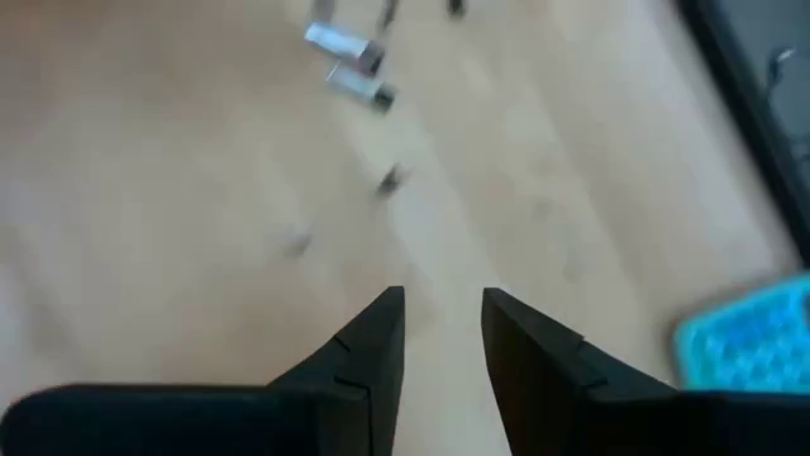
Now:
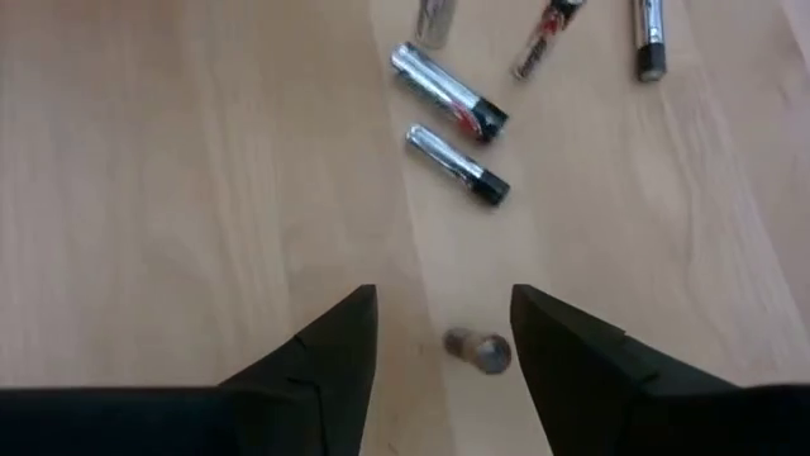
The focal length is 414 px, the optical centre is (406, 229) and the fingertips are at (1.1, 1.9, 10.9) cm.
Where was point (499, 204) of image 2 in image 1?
[390, 109]
